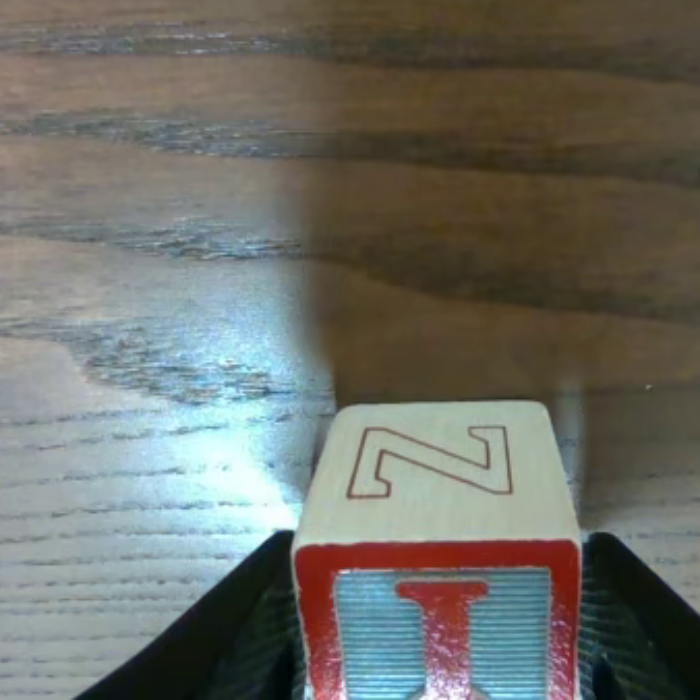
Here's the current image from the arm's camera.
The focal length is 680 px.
Is the block positioned less than 10 mm from the arm's fingertips? Return a boolean.
False

